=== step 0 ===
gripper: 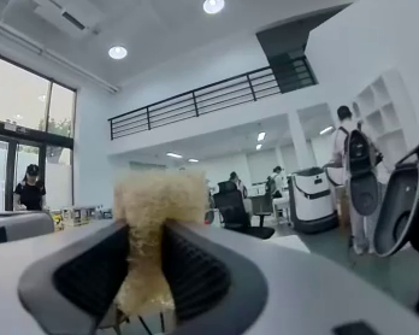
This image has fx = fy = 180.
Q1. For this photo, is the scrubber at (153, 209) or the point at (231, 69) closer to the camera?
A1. The scrubber at (153, 209)

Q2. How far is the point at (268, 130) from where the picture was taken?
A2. 4.91 metres

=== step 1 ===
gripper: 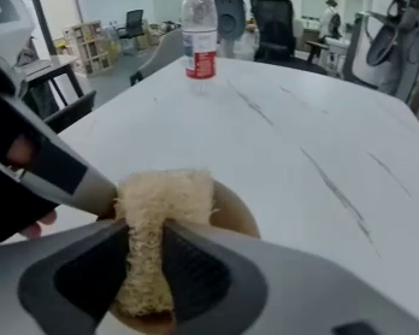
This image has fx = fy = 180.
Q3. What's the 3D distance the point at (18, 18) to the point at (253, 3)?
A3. 1.87 metres

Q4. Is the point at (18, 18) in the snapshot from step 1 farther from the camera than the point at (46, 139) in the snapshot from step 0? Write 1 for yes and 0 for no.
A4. 0

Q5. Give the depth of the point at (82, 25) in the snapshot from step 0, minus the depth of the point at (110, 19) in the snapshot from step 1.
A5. -0.48 metres

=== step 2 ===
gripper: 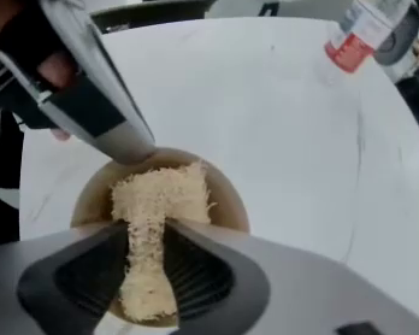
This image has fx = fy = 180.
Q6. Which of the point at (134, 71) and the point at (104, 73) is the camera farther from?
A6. The point at (134, 71)

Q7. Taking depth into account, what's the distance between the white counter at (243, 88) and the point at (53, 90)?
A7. 0.22 metres

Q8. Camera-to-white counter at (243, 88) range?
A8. 0.22 metres

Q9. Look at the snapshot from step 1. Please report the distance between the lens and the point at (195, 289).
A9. 0.08 metres

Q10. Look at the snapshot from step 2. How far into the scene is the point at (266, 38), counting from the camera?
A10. 0.27 metres

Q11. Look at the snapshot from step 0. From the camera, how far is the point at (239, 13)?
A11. 4.08 metres

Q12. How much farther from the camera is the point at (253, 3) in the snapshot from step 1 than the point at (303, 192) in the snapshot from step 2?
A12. 1.05 metres

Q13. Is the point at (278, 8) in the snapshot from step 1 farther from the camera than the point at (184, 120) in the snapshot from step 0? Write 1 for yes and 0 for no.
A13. 0

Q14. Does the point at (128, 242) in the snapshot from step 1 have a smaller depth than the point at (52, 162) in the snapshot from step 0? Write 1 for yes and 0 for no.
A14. 1

